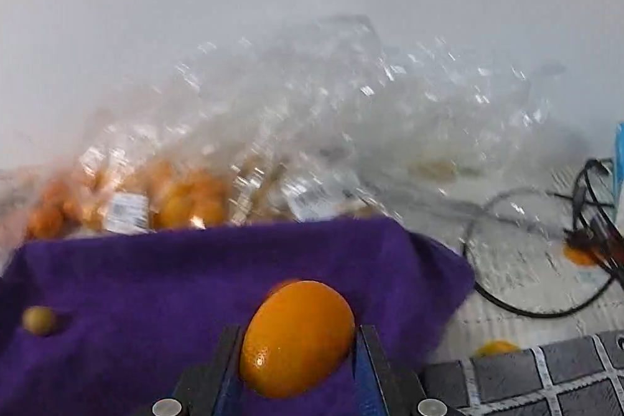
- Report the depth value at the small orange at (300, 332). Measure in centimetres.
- The camera is 10.4 centimetres from the small orange at (300, 332).
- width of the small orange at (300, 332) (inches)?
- Around 1.1 inches across.
